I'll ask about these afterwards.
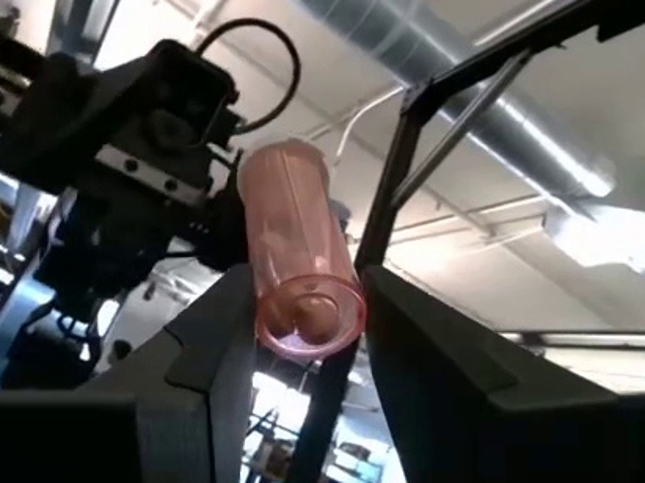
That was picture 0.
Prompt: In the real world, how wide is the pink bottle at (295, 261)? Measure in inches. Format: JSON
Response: {"value_in": 0.9}

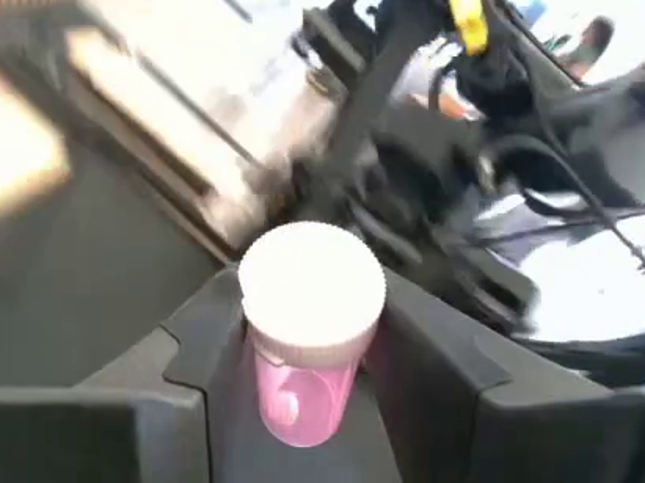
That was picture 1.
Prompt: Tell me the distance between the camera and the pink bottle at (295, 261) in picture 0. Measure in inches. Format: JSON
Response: {"value_in": 3.9}

